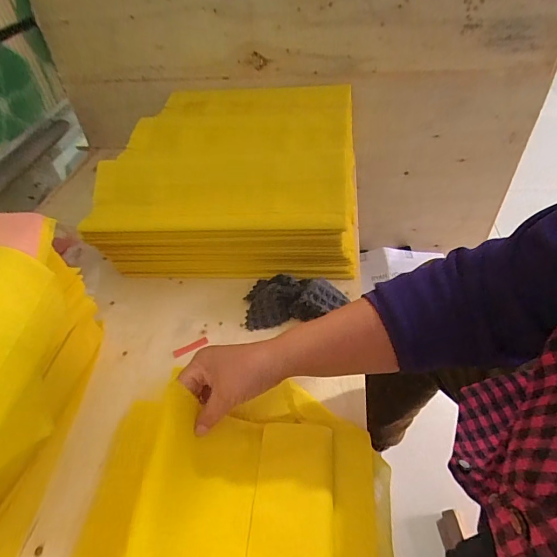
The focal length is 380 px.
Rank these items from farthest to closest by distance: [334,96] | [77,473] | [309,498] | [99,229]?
[334,96] → [99,229] → [77,473] → [309,498]

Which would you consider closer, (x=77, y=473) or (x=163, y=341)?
(x=77, y=473)

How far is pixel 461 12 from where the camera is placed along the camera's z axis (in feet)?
2.31

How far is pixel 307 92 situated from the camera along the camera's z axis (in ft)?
2.50

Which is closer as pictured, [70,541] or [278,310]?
[70,541]

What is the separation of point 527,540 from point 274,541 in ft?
0.69

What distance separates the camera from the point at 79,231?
1.737 ft

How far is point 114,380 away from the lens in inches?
18.76

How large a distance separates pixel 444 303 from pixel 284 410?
214mm

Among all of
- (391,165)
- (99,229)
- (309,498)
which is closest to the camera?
(309,498)

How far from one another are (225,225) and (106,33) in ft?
1.83

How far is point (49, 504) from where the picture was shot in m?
0.39

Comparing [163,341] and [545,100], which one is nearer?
[163,341]

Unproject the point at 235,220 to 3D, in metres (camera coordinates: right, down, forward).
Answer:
(-0.055, -0.074, 0.487)

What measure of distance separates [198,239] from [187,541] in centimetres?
34.1

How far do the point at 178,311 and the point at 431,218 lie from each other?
0.70 meters

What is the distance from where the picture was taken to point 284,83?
0.78 meters

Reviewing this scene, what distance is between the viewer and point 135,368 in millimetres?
488

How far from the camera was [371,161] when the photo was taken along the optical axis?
0.87 metres

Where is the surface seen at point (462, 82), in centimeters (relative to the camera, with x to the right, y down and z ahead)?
(36.9, -39.1, 75.9)

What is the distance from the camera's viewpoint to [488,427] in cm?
43.9

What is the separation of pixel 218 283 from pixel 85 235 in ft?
0.64

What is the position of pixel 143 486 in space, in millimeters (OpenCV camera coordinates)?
(-128, 197, 360)
